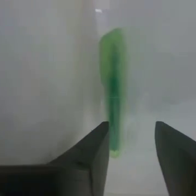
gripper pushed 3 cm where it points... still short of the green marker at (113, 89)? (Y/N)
N
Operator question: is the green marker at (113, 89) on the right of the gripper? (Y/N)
N
